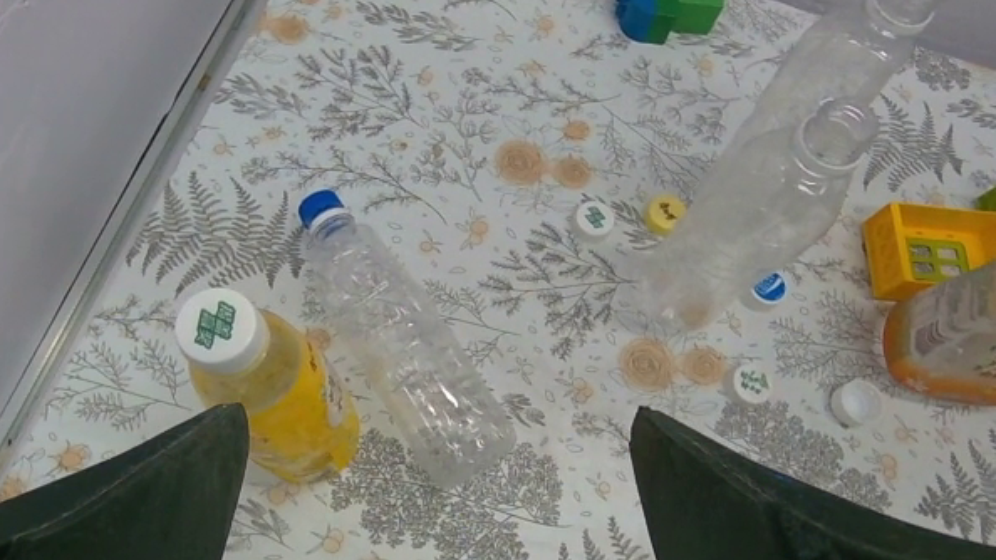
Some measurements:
Q: Are your fingers closer to the white cap @ (218,326) or the blue cap @ (321,208)? Answer in a sentence.
A: The white cap is nearer.
